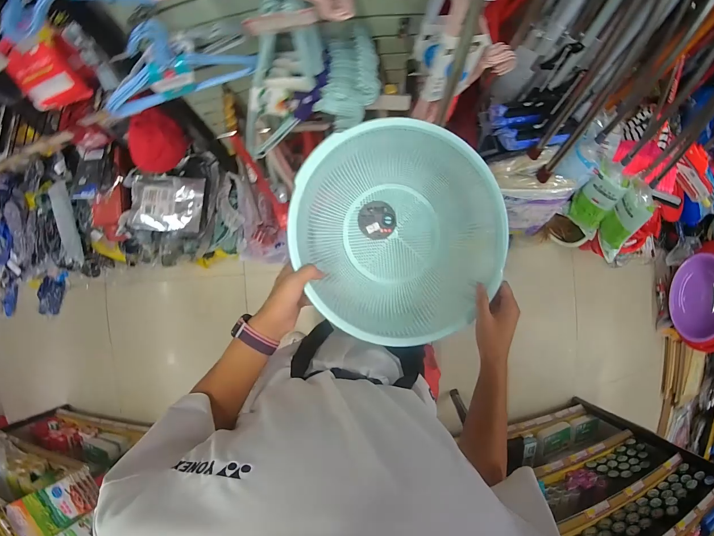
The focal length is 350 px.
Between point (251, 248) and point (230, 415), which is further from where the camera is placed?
point (251, 248)

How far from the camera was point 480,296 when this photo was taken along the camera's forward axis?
0.472 metres

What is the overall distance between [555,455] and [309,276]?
1.504 metres

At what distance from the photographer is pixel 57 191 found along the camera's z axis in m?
1.002

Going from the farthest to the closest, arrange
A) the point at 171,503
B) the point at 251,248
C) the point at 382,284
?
1. the point at 251,248
2. the point at 382,284
3. the point at 171,503

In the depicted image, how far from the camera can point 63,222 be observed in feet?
3.387

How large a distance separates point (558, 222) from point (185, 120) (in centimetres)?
130.1

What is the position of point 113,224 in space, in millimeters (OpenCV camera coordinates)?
(-824, -143, 972)

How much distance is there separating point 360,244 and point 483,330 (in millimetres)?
238

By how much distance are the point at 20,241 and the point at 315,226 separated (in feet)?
5.215

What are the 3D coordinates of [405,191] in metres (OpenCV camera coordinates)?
(0.084, -0.126, 0.576)

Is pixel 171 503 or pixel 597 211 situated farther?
pixel 597 211

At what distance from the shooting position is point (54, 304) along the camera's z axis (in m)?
1.381

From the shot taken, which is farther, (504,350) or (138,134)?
(138,134)

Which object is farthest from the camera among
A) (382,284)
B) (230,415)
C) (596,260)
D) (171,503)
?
(596,260)

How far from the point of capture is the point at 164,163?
2.649 ft

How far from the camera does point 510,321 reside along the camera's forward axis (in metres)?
0.472

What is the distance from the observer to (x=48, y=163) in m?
0.982

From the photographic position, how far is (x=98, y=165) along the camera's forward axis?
0.884 m

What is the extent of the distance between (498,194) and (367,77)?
31.1 centimetres

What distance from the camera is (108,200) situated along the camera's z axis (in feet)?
3.062

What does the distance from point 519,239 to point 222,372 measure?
58.41 inches

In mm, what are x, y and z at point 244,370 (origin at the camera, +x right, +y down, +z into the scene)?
(-147, 140, 437)
